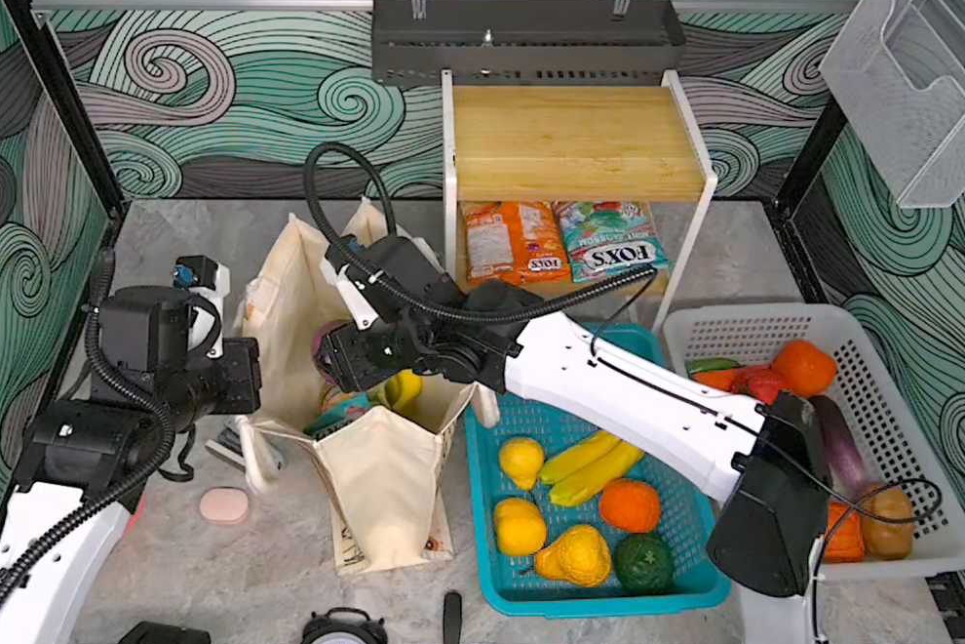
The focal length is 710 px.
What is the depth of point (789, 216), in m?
1.271
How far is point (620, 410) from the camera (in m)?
0.512
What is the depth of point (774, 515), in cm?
44.4
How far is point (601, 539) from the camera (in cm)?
82.0
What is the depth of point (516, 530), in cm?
82.0
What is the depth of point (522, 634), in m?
0.801
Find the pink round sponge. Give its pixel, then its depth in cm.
(215, 505), 87.5 cm
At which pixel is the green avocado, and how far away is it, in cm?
(642, 565), 79.0 cm
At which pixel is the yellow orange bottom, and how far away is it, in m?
(520, 529), 0.820 m
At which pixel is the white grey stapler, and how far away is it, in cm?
(226, 443), 92.4 cm
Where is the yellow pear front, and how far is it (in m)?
(581, 555), 0.794 m
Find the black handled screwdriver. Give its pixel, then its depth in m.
(451, 617), 0.799 m
